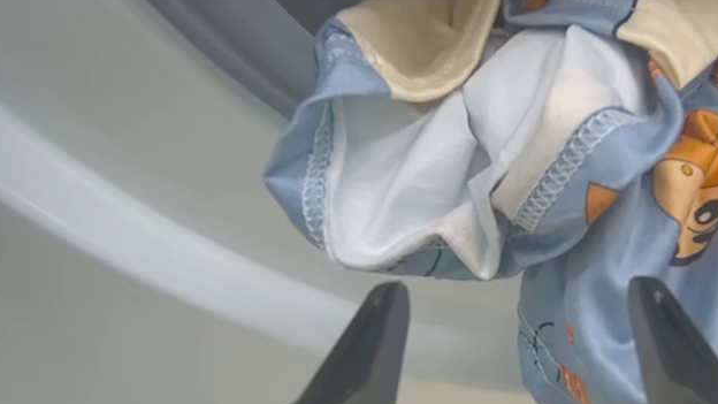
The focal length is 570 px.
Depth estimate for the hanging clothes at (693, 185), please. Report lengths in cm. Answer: Around 11.9 centimetres
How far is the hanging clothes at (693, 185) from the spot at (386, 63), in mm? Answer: Around 83 millimetres
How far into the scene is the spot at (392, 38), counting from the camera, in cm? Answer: Around 15.4 centimetres
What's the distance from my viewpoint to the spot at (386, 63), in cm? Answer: Around 14.8 centimetres
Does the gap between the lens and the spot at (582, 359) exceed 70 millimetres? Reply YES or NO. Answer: YES
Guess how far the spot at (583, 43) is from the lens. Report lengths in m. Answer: Around 0.130 metres
